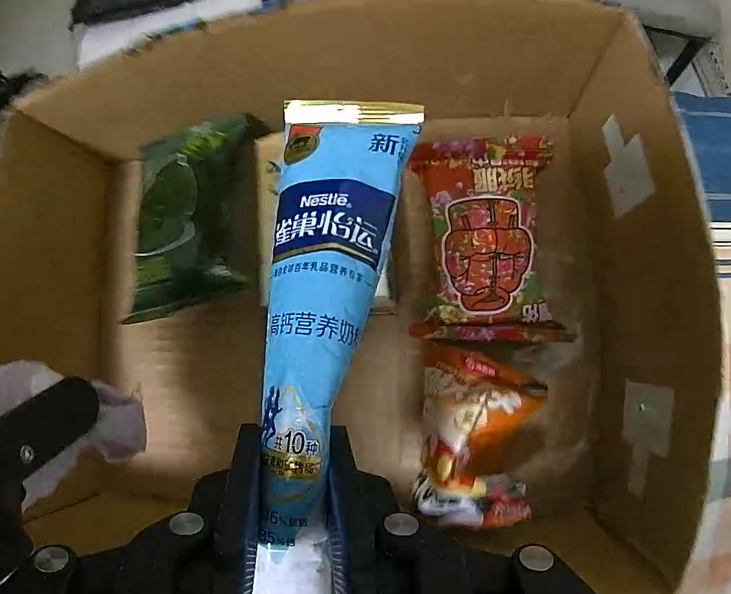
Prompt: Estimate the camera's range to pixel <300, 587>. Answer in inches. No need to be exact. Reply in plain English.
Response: In this image, the depth of pixel <300, 587> is roughly 4 in.

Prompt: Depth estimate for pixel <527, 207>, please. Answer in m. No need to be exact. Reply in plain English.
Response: The distance between the lens and pixel <527, 207> is 0.21 m.

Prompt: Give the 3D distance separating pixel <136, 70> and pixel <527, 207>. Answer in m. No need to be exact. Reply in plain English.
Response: As the crow flies, pixel <136, 70> to pixel <527, 207> is 0.21 m.

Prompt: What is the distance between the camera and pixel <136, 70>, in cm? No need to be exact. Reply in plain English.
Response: Looking through the camera, pixel <136, 70> is about 18 cm away.

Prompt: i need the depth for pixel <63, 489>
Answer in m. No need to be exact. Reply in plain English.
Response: Pixel <63, 489> is at a depth of 0.21 m.

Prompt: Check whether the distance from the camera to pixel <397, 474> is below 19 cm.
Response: no

